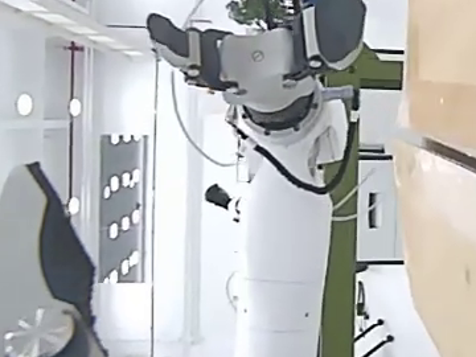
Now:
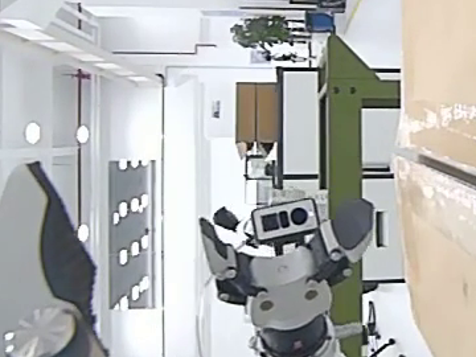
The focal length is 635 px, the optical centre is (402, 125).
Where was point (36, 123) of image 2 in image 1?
[28, 95]
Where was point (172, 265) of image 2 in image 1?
[162, 241]
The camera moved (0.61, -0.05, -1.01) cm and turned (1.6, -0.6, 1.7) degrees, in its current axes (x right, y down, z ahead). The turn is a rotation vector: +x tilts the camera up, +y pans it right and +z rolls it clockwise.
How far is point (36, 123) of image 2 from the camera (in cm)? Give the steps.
Match in image 1: (28, 95)
Lens distortion: small
Without the rotation = (28, 95) rotated by (-1.6, 0.6, -1.7) degrees = (37, 124)
Disparity in x = 37 - 36 = 1 px, too small to triangulate
Depth by eye ≈ 634.5 cm
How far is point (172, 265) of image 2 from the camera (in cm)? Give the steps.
Match in image 1: (162, 241)
Lens distortion: small
Without the rotation = (162, 241) rotated by (-1.6, 0.6, -1.7) degrees = (172, 266)
Disparity in y = 266 - 265 = 1 px, too small to triangulate
Depth by eye ≈ 656.7 cm
